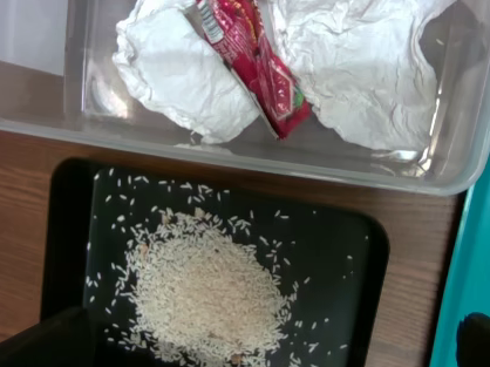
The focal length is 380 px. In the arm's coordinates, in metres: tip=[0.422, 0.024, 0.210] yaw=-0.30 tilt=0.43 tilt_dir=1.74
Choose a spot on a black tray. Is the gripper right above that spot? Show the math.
Black tray: pixel (332, 233)
Going straight down, the gripper lands at: (329, 216)
Gap right in the image ≈ 0.002 m
Gap up in the image ≈ -0.014 m
Image right, in the arm's axes = (cos(yaw), sin(yaw)) = (cos(-0.30), sin(-0.30)) = (0.955, -0.296)
Image up, in the arm's axes = (-sin(yaw), cos(yaw)) = (0.296, 0.955)
Move = gap right × image right + gap up × image up = 0.002 × (0.955, -0.296) + (-0.014) × (0.296, 0.955) = (-0.002, -0.014) m
New position = tip + move = (0.422, 0.024) + (-0.002, -0.014) = (0.420, 0.010) m
Length of the move = √((-0.002)² + (-0.014)²) = 0.014 m
Lined up (within 0.02 m)? 0.014 < 0.02, so yes
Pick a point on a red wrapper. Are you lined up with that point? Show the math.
Red wrapper: pixel (231, 17)
Going straight down, the gripper lands at: (329, 216)
Gap right in the image ≈ -0.070 m
Gap up in the image ≈ 0.144 m
Image right, in the arm's axes = (cos(yaw), sin(yaw)) = (cos(-0.30), sin(-0.30)) = (0.955, -0.296)
Image up, in the arm's axes = (-sin(yaw), cos(yaw)) = (0.296, 0.955)
Move = gap right × image right + gap up × image up = -0.070 × (0.955, -0.296) + 0.144 × (0.296, 0.955) = (-0.024, 0.158) m
New position = tip + move = (0.422, 0.024) + (-0.024, 0.158) = (0.398, 0.182) m
Length of the move = √((-0.024)² + 0.158²) = 0.160 m
Lined up (within 0.02 m)? 0.160 ≥ 0.02, so no
